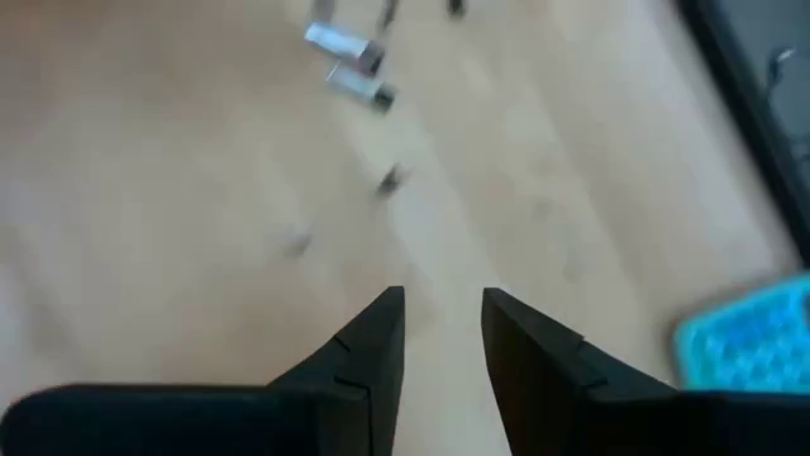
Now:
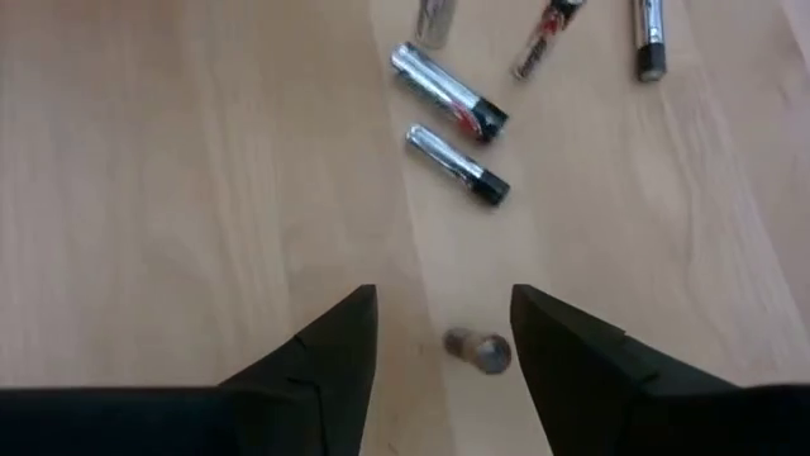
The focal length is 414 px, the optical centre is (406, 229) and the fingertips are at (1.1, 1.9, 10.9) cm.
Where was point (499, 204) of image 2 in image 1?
[390, 109]
